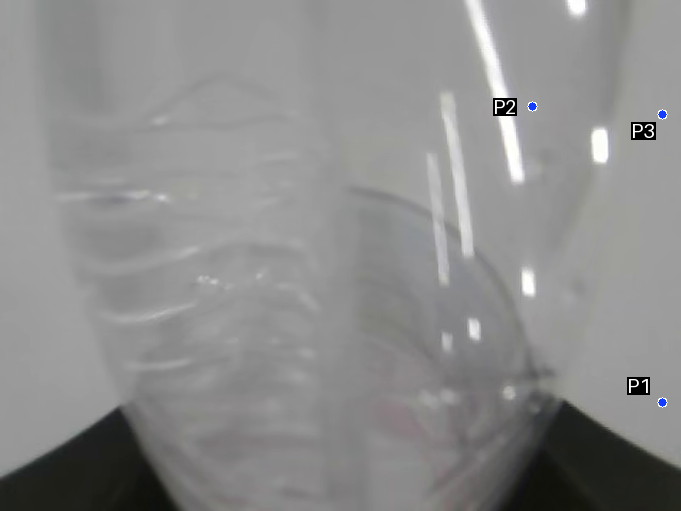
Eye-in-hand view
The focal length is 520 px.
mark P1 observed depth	231 millimetres
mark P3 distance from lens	258 millimetres
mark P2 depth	276 millimetres
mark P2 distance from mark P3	60 millimetres
